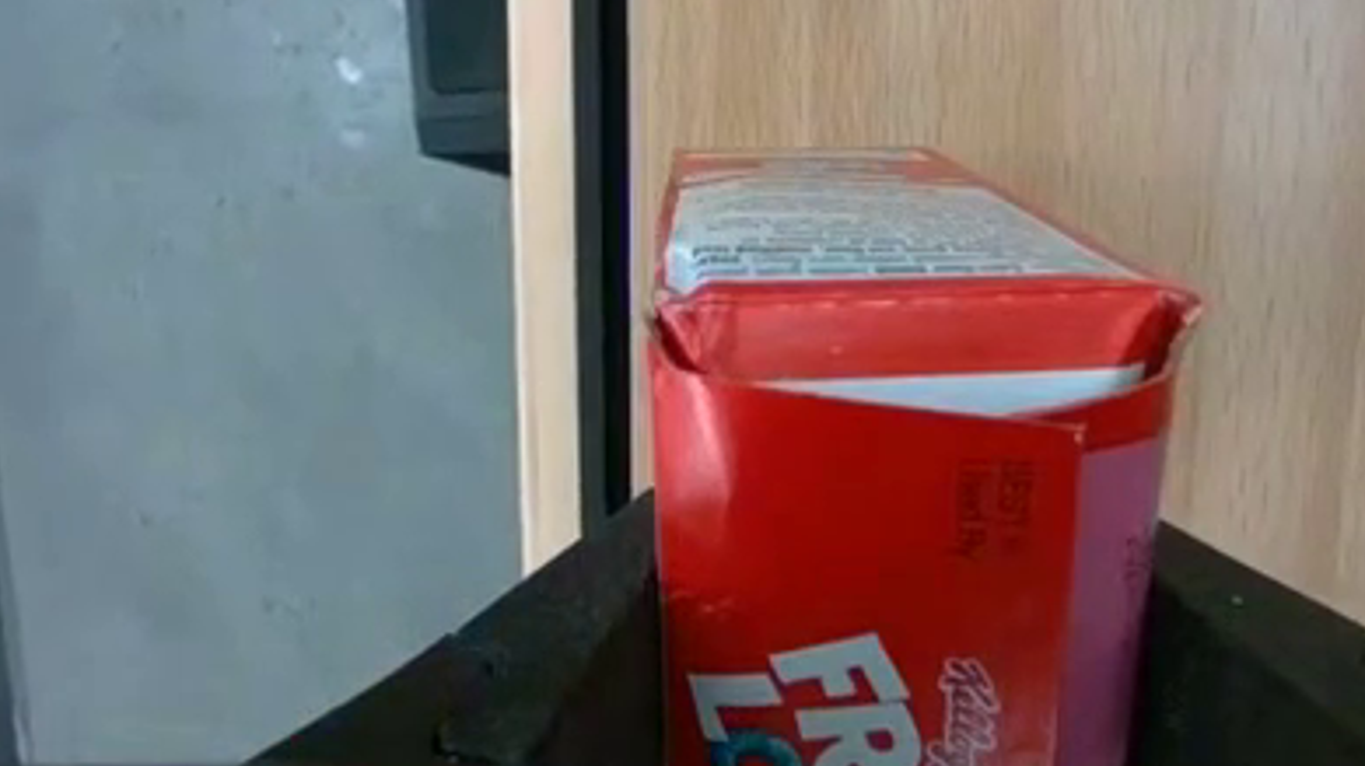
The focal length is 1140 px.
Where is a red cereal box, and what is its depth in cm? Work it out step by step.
Location: (911, 348)
Opposite edges: (659, 554), (1149, 554)
Span in pixels = 1149 - 659 = 490 px
Real span ≈ 3.4 cm
Depth = focal length · real span / span in pixels = 1140 · 3.4 / 490 = 7.9 cm
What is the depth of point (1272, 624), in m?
0.076
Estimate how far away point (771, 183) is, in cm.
13.5
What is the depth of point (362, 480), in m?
1.207
